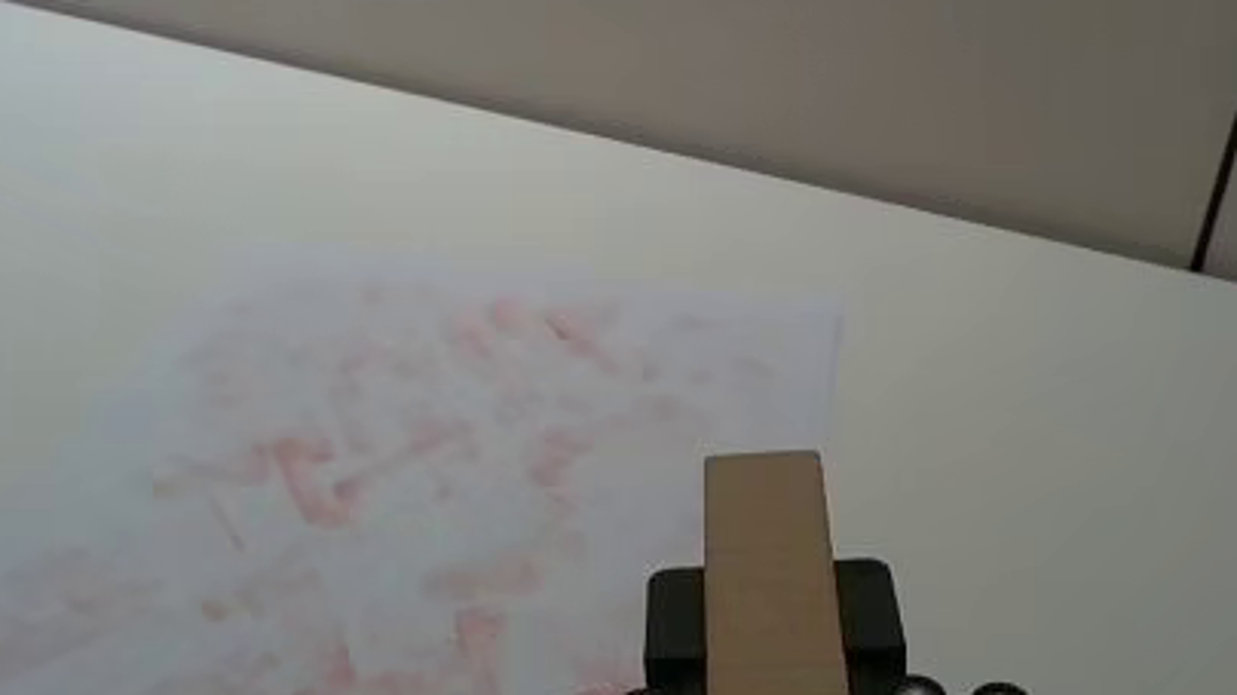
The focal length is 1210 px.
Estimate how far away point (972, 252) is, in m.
0.463
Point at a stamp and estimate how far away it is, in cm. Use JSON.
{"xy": [763, 571], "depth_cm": 15.8}
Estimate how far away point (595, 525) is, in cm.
31.7
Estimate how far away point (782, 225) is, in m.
0.469
